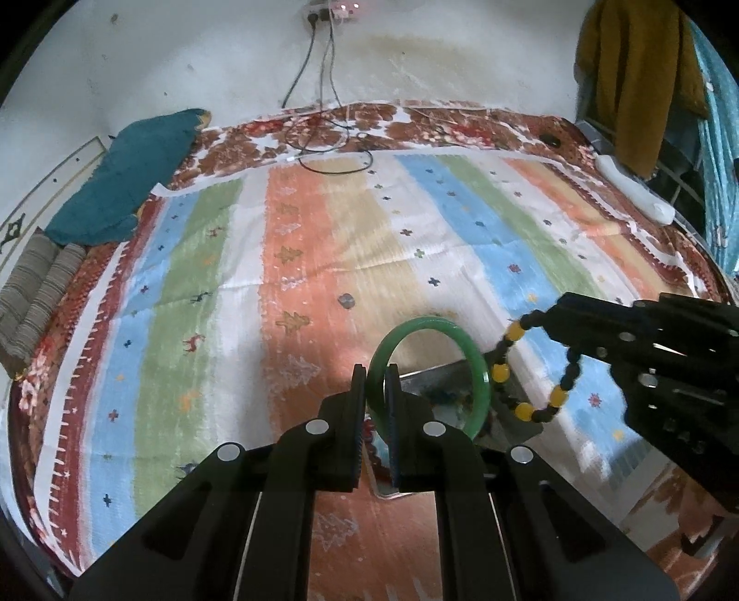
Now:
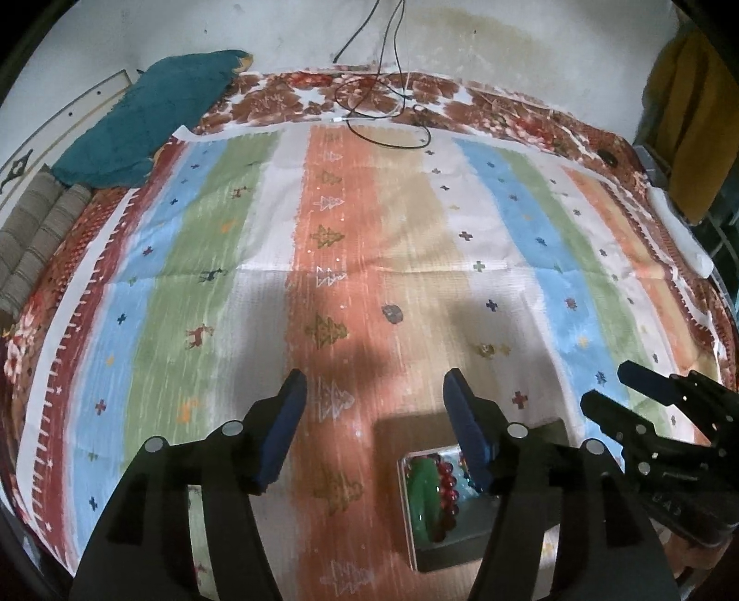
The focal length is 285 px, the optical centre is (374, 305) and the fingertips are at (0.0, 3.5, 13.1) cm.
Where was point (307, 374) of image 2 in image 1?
[280, 355]
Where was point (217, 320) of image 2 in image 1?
[207, 329]
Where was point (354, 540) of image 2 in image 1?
[334, 491]
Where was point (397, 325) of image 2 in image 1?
[351, 309]
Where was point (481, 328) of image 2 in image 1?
[426, 301]
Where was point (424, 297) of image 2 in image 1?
[373, 286]
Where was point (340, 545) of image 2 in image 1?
[322, 497]
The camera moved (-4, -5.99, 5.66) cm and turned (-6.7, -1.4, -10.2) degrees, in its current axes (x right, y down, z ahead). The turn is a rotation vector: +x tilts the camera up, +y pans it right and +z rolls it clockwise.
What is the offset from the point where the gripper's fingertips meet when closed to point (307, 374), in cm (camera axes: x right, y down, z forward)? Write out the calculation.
In image 1: (280, 355)
Lens distortion: small
Corrected for the turn = (280, 355) rotated by (6.7, 1.4, 10.2) degrees = (284, 305)
Parallax in y = 305 - 374 = -69 px
Pixels from centre = 305 - 305 = 0 px
Depth = (focal length * move down - pixels from centre * move ahead) / parallax = (285 * (-5.99) - 0 * 5.66) / (-69) = (-1707.15 - 0) / (-69) = -1707.15 / (-69) = 24.7 cm
Right of the camera ~ -6.1 cm
Down from the camera ~ 6.3 cm
From the fingertips = (right, down, depth) - fingertips = (-6.1, 6.3, 24.7) - (0.0, 3.5, 13.1) = (-6.1, 2.8, 11.6) cm
Between the fingers? no
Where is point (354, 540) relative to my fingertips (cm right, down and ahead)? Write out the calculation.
In image 1: (334, 491)
Lens distortion: too large to triangulate
Estimated depth ~ 17.0 cm
Right of the camera ~ -1.6 cm
Down from the camera ~ 18.8 cm
From the fingertips = (right, down, depth) - fingertips = (-1.6, 18.8, 17.0) - (0.0, 3.5, 13.1) = (-1.6, 15.3, 3.9) cm
Between the fingers? no
